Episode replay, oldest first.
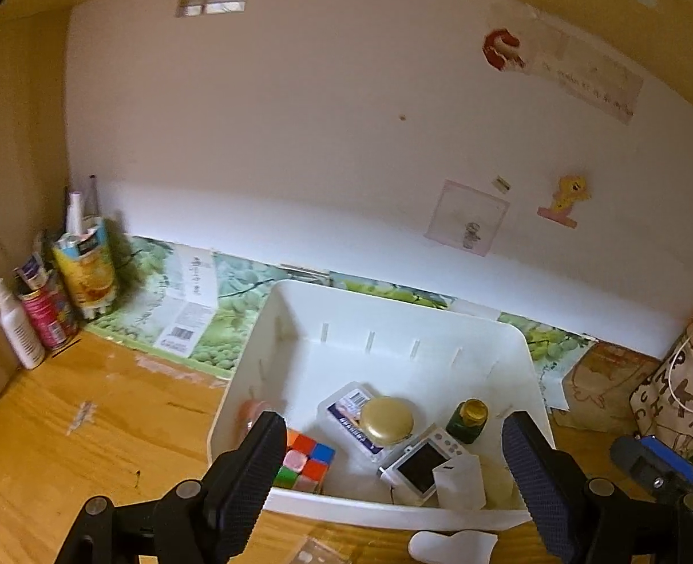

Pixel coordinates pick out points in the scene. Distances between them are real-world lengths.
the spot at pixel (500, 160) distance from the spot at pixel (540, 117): 63mm.
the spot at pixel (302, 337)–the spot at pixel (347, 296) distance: 92mm.
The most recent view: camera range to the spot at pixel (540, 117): 274mm.
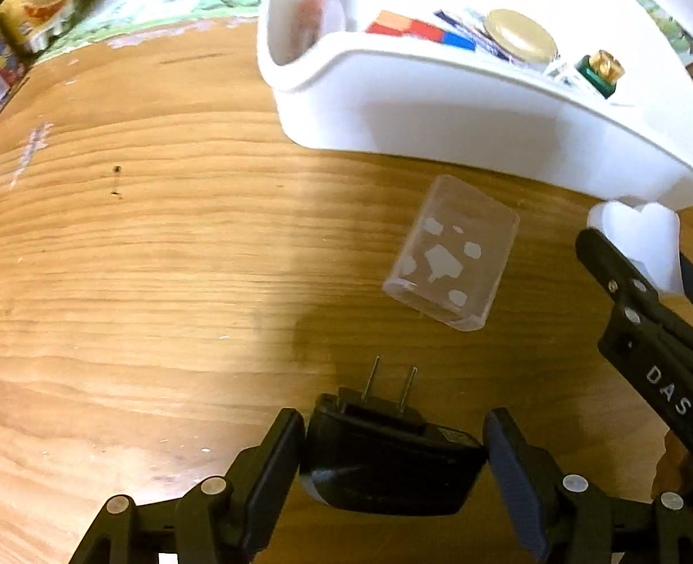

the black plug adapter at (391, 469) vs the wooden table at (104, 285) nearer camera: The black plug adapter.
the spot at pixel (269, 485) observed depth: 78mm.
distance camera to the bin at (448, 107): 137mm.
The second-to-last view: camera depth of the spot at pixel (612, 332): 387mm.
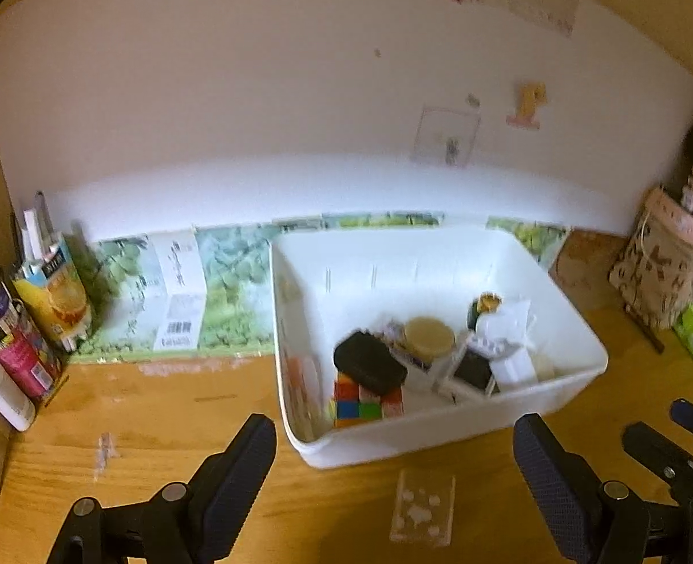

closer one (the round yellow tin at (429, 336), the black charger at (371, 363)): The black charger.
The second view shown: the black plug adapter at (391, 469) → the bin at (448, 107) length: 143mm.
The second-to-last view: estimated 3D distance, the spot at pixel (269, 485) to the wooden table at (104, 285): 147mm.
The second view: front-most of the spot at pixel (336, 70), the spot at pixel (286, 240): The spot at pixel (336, 70).
